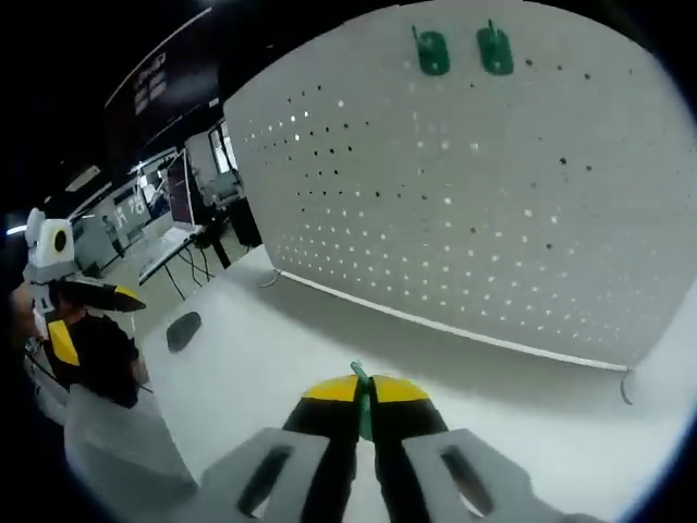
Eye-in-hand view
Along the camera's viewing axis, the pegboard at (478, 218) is 19 cm out.
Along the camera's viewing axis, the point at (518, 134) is 13 cm out.
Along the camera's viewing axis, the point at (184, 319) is 35 cm out.
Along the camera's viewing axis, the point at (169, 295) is 197 cm out.
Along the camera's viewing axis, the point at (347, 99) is 18 cm out.
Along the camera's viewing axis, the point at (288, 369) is 28 cm out.
